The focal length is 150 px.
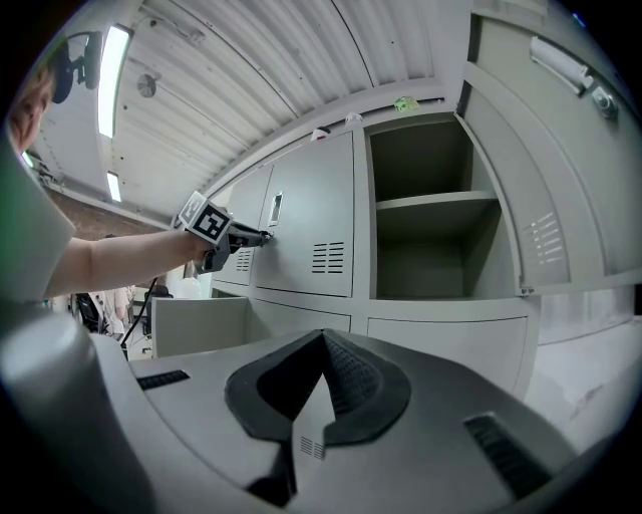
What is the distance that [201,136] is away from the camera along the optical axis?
1.17 meters

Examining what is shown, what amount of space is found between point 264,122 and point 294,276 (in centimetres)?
168.9

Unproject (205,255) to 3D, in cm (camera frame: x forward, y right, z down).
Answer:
(28.0, -25.7, 0.1)

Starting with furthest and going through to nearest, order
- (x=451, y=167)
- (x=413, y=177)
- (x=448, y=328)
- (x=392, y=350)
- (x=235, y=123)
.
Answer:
(x=235, y=123)
(x=413, y=177)
(x=451, y=167)
(x=448, y=328)
(x=392, y=350)

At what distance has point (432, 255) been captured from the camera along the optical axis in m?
0.52

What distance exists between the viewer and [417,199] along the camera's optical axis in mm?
279

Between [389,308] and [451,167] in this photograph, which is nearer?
[389,308]

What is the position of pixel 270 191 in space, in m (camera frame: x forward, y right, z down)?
(0.444, -0.168, -0.202)

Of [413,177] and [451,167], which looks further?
[413,177]

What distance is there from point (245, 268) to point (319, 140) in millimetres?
445

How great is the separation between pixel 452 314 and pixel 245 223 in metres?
0.58

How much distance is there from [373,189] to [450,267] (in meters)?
0.46

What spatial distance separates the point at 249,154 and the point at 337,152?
5.357 feet

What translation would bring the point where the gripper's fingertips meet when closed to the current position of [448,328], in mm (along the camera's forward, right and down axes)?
(61, 186, 52)

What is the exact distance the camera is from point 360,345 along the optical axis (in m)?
0.08

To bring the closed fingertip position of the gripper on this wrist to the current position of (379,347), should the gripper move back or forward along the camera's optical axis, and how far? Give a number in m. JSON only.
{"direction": "back", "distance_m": 0.029}

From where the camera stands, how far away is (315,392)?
0.765 feet

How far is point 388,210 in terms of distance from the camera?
12.50 inches

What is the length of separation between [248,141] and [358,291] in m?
1.97

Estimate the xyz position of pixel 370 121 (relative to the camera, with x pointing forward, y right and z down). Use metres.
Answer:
(0.318, 0.126, -0.355)

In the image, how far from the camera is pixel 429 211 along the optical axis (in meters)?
0.30

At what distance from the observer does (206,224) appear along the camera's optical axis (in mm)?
231

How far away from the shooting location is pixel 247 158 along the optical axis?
1419mm

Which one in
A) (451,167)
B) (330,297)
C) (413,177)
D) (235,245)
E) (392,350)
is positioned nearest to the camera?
(392,350)

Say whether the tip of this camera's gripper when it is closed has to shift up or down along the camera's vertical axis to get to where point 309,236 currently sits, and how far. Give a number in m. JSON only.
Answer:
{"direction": "up", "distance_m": 0.094}

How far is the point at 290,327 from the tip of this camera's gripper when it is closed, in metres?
0.22

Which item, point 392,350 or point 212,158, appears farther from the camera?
point 212,158
